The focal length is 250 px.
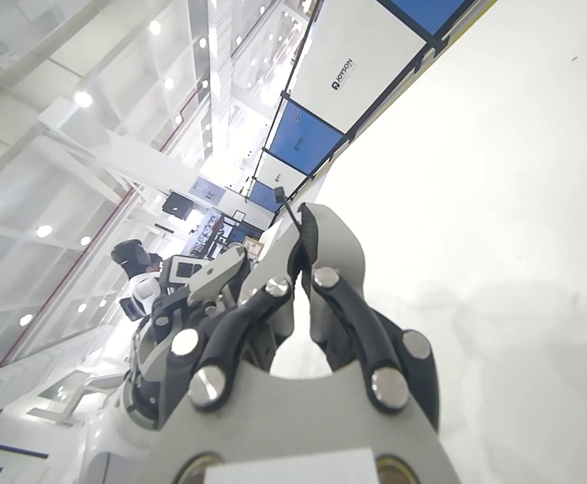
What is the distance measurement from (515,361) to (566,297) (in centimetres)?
4.0

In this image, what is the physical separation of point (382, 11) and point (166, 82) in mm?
5920

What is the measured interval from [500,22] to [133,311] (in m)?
1.989

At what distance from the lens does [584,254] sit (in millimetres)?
107

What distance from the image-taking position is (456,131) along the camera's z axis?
232 millimetres

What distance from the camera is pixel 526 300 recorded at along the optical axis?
0.401 ft

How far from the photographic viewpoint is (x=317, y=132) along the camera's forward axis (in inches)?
123.47

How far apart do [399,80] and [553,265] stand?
274.8 centimetres

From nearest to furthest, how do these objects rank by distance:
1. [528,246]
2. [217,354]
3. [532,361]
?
[217,354] < [532,361] < [528,246]

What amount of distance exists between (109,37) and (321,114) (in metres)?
4.218

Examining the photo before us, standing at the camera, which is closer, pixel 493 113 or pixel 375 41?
pixel 493 113

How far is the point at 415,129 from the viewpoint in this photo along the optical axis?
0.316 m

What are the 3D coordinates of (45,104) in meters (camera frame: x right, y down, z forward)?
(-3.938, -2.217, 3.799)

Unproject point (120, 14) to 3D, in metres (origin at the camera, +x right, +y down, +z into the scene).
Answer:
(-3.060, -4.047, 4.026)

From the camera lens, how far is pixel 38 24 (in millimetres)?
3456

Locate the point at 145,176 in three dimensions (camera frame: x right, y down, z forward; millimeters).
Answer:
(-2908, -1329, 4775)

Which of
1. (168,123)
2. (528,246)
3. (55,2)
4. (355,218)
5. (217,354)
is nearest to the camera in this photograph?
(217,354)

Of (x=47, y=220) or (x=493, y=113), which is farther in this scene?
(x=47, y=220)

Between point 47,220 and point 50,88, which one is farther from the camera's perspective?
point 47,220

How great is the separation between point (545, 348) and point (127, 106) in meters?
6.877

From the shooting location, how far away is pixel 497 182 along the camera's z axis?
0.548ft

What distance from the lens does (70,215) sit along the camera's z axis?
17.660 ft

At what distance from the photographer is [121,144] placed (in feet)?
14.999
